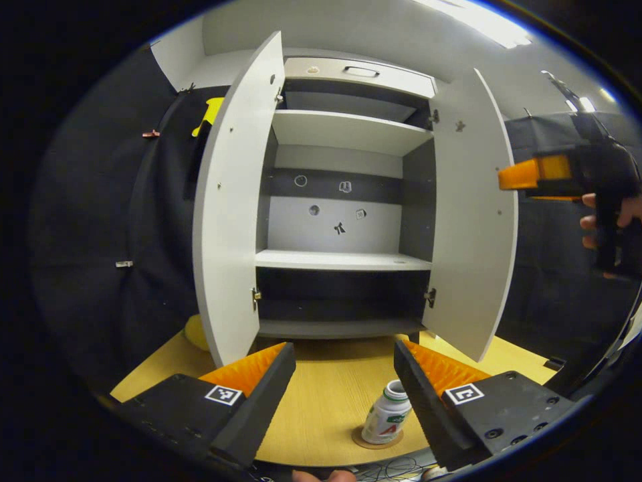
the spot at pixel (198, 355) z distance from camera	49.2 cm
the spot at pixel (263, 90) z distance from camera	34.1 cm
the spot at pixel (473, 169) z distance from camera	35.6 cm
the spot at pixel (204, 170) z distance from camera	22.7 cm
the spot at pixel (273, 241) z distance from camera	77.4 cm
